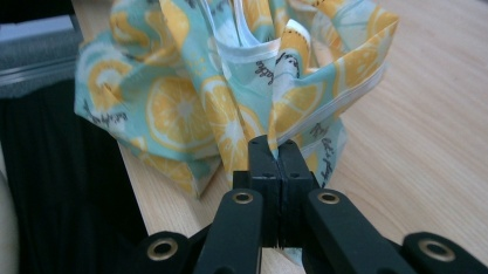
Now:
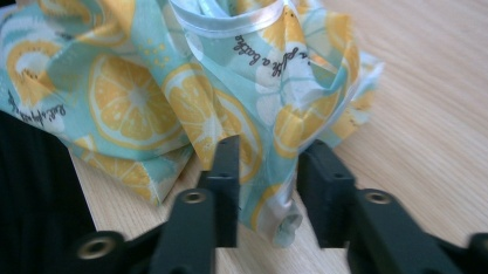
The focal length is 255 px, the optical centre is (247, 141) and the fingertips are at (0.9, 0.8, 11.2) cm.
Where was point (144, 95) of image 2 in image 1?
[189, 108]
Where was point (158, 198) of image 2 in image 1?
[198, 193]
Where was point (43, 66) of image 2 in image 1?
[117, 81]
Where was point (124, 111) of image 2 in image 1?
[172, 120]
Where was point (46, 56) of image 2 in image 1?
[117, 73]
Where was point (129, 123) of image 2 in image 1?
[174, 129]
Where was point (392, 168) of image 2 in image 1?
[388, 186]
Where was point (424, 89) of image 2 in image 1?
[417, 124]
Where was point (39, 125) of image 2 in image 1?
[105, 127]
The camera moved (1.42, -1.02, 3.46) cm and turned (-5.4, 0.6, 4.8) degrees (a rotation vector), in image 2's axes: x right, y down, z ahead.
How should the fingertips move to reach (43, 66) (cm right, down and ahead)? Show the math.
Same point in image 1: (117, 81)
Lens distortion: small
With the camera's turn undone = (117, 81) rotated by (5.4, -0.6, -4.8) degrees = (105, 66)
Disparity in x = 105 − 43 = 62 px
Pixels from centre = 105 − 247 = -142 px
Depth = (focal length × move right − pixels from centre × move ahead) / disparity = (255 × 1.42 − (-142) × 3.46) / 62 = (362.1 − (-491.32)) / 62 = 853.42 / 62 = 13.8 cm
Right of the camera = (x − centre x) × depth / focal length = (43 − 247) × 13.8 / 255 = -11.0 cm
Down from the camera = (y − centre y) × depth / focal length = (66 − 141) × 13.8 / 255 = -4.1 cm
Offset = (right, down, depth) − fingertips = (-11.0, -4.1, 13.8) − (0.9, 0.8, 11.2) = (-11.9, -4.9, 2.6) cm
Would the fingertips close on that exact spot? no
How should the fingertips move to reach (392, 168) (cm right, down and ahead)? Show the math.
Same point in image 1: (388, 186)
Lens distortion: small
With the camera's turn undone = (388, 186) rotated by (5.4, -0.6, -4.8) degrees = (385, 150)
Disparity in y = 150 − 168 = -18 px
Pixels from centre = 150 − 141 = 9 px
Depth = (focal length × move down − pixels from centre × move ahead) / disparity = (255 × (-1.02) − 9 × 3.46) / (-18) = (-260.1 − 31.14) / (-18) = -291.24 / (-18) = 16.2 cm
Right of the camera = (x − centre x) × depth / focal length = (392 − 247) × 16.2 / 255 = 9.2 cm
Down from the camera = (y − centre y) × depth / focal length = (168 − 141) × 16.2 / 255 = 1.7 cm
Offset = (right, down, depth) − fingertips = (9.2, 1.7, 16.2) − (0.9, 0.8, 11.2) = (8.3, 0.9, 5.0) cm
Would the fingertips close on that exact spot? no
